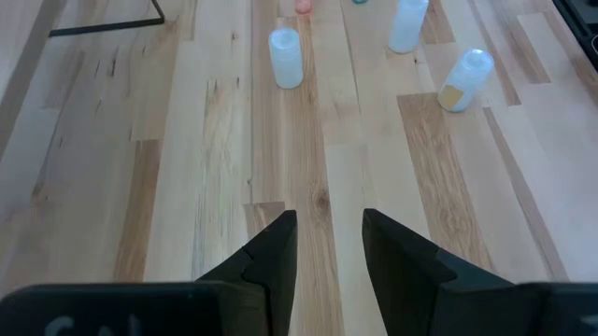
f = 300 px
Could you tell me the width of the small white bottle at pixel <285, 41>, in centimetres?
Just about 3.2 cm.
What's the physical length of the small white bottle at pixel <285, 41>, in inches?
Maybe 2.6 in.
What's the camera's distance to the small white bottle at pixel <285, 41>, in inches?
Maybe 12.0 in.
